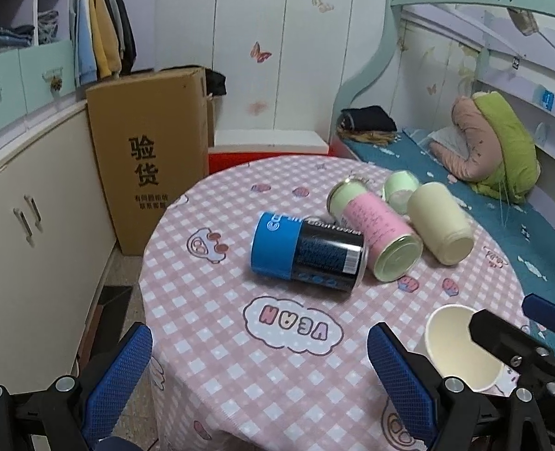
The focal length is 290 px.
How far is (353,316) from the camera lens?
274mm

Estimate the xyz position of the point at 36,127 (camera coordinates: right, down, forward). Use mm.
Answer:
(-769, -340, 631)

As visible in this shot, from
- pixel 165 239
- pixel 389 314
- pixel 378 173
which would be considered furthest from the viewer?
pixel 378 173

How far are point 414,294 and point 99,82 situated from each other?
1334 mm

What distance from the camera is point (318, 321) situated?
26.7cm

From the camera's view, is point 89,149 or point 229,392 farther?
point 89,149

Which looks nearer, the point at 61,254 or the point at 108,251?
the point at 61,254

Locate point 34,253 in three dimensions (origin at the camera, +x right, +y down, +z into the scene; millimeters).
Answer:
(-687, 67, 587)

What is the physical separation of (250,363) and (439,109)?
7.296 ft

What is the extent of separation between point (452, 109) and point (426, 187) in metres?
1.581

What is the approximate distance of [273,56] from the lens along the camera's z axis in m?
1.477

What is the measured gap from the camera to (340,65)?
5.095 ft

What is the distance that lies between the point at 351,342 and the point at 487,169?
1494 millimetres

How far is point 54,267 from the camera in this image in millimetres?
692

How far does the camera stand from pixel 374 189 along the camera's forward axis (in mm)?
504

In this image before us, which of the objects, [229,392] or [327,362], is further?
[327,362]

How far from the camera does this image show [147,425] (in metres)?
0.686

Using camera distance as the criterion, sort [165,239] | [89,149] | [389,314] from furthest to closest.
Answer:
1. [89,149]
2. [165,239]
3. [389,314]

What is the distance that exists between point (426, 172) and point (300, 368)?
1.429 m

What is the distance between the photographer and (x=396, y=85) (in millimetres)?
1645

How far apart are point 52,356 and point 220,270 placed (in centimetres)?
76.6

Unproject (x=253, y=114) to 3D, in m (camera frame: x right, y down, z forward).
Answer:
(-0.139, -0.697, 1.678)

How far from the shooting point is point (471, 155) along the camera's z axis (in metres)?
1.274
